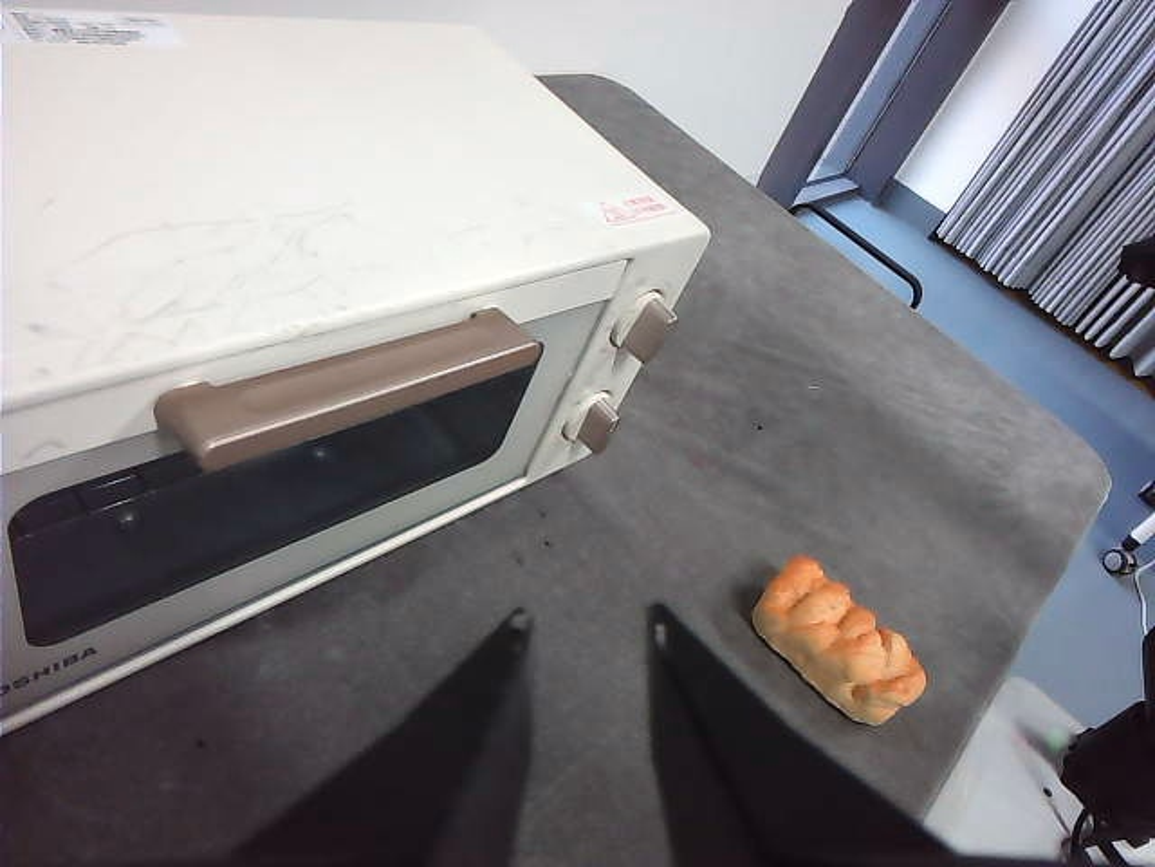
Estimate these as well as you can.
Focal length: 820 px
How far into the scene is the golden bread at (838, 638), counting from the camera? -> 48.5 cm
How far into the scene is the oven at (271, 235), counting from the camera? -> 28.7 cm
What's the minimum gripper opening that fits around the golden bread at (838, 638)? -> 5.8 cm
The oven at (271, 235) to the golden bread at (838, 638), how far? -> 37.6 cm
